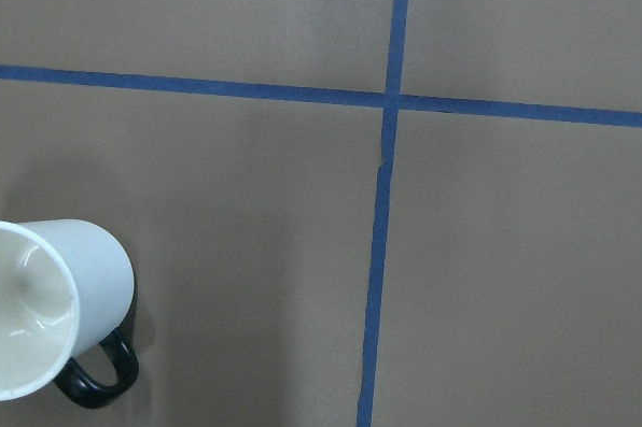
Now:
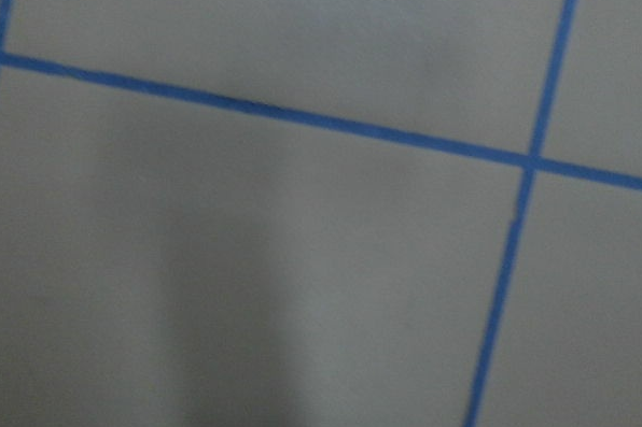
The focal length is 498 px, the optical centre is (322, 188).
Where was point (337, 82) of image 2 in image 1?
[175, 40]
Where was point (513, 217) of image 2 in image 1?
[379, 162]
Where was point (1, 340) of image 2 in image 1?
out of view
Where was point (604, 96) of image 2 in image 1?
[462, 20]
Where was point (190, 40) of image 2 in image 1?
[22, 16]
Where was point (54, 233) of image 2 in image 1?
out of view
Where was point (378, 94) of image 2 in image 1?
[219, 47]
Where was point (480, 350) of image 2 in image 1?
[362, 310]
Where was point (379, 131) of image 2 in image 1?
[225, 87]
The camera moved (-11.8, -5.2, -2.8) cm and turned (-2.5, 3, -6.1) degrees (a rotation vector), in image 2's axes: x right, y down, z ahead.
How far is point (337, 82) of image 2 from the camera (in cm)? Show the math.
Match in image 1: (175, 40)
Lens distortion: small
Corrected for the turn = (175, 40) rotated by (2.5, -3, 6.1) degrees = (162, -3)
Shift in x = 162 - 337 = -175 px
Pixels from centre = 162 - 322 = -160 px
Depth = (focal length * move right - pixels from centre * move ahead) / shift = (498 * (-11.8) - (-160) * (-2.8)) / (-175) = (-5876.4 - 448) / (-175) = -6324.4 / (-175) = 36.1 cm
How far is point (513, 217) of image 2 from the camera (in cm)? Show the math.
Match in image 1: (379, 162)
Lens distortion: small
Corrected for the turn = (379, 162) rotated by (2.5, -3, 6.1) degrees = (356, 145)
Shift in x = 356 - 513 = -157 px
Pixels from centre = 356 - 322 = 34 px
Depth = (focal length * move right - pixels from centre * move ahead) / shift = (498 * (-11.8) - 34 * (-2.8)) / (-157) = (-5876.4 - (-95.2)) / (-157) = -5781.2 / (-157) = 36.8 cm
